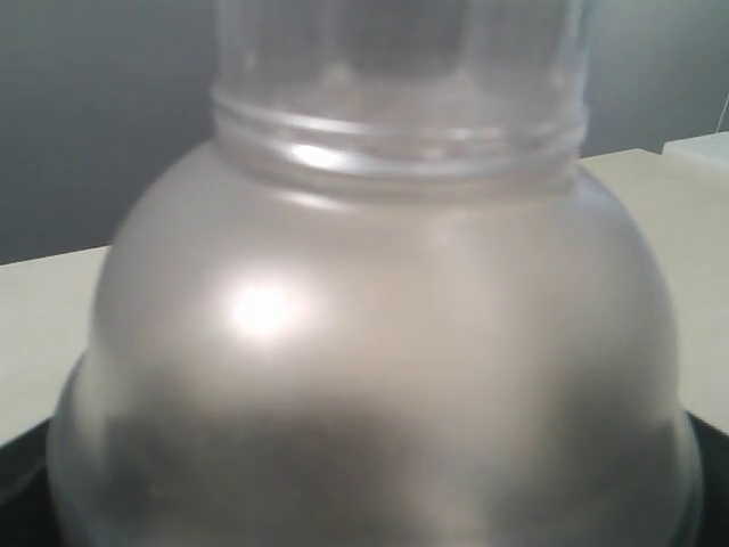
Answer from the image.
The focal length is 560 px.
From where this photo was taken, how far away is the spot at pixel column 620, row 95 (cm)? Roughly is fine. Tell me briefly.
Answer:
The depth is 112 centimeters.
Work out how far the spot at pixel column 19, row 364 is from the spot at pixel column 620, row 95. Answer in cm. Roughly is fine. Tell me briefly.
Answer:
Somewhere around 112 centimeters.
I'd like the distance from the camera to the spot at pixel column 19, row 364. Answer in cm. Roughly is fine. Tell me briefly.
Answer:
Roughly 35 centimeters from the viewpoint.
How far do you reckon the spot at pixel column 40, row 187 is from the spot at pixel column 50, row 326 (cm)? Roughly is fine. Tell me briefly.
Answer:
The distance is about 39 centimeters.
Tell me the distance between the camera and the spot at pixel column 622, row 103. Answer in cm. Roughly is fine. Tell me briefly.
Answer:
It's about 114 centimeters away.
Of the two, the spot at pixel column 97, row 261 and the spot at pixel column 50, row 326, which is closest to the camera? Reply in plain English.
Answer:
The spot at pixel column 50, row 326, by the look of it.
